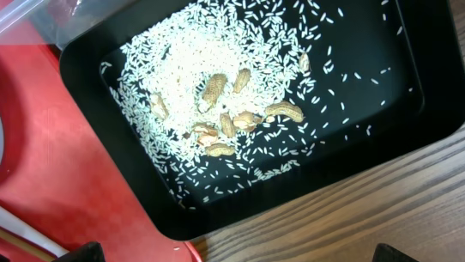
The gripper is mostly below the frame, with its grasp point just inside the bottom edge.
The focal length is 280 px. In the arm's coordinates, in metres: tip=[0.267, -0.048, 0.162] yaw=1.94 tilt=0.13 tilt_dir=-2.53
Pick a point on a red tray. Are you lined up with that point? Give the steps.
Red tray: pixel (57, 184)
Going straight down, the gripper lands at: (244, 138)
Offset right in the picture: about -0.191 m
Offset up in the picture: about -0.053 m
Picture right, in the arm's axes = (cos(yaw), sin(yaw)) = (cos(1.94), sin(1.94)) = (-0.361, 0.933)
Picture up, in the arm's axes = (-sin(yaw), cos(yaw)) = (-0.933, -0.361)
Move = offset right * picture right + offset up * picture up = -0.191 * (-0.361, 0.933) + (-0.053) * (-0.933, -0.361) = (0.118, -0.159) m
Target = tip + move = (0.267, -0.048) + (0.118, -0.159) = (0.385, -0.207) m
Length of the move = sqrt(0.118^2 + (-0.159)^2) = 0.198 m
Lined up (within 0.02 m)? 0.198 >= 0.02, so no
